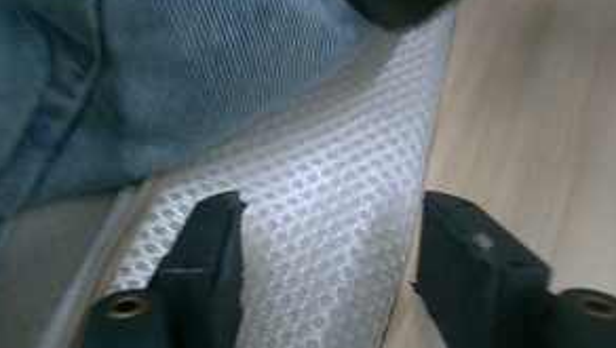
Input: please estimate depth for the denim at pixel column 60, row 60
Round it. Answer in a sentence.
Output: The distance between the lens and the denim at pixel column 60, row 60 is 11 centimetres.
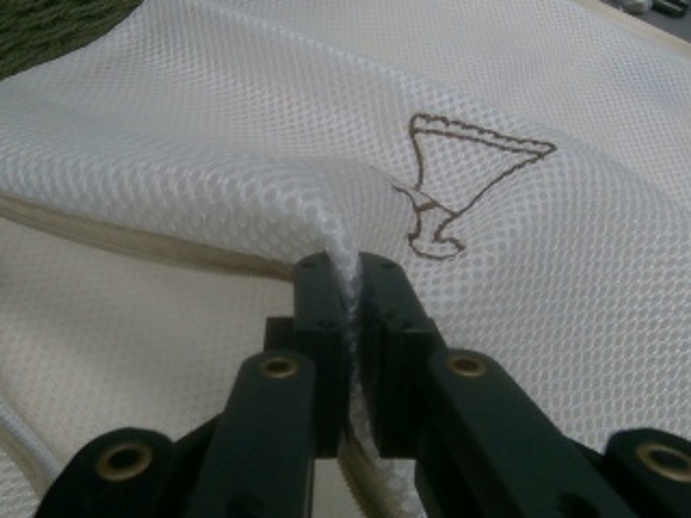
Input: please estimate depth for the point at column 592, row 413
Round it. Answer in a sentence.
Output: The distance between the lens and the point at column 592, row 413 is 15 centimetres.
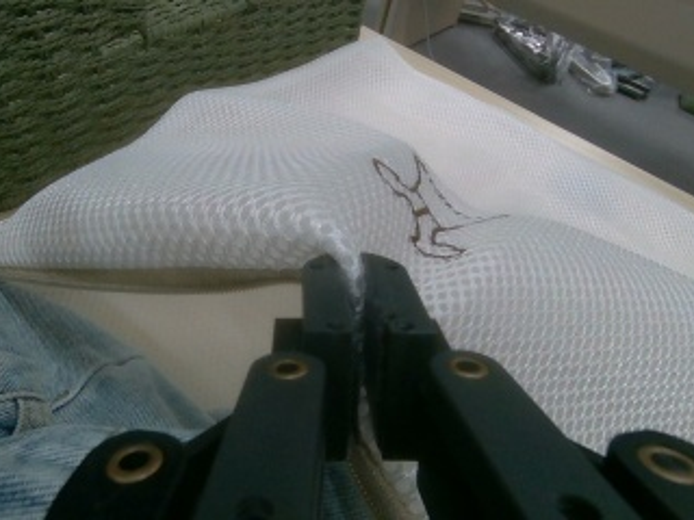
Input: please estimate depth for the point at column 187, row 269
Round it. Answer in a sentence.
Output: The distance between the lens and the point at column 187, row 269 is 12 centimetres.
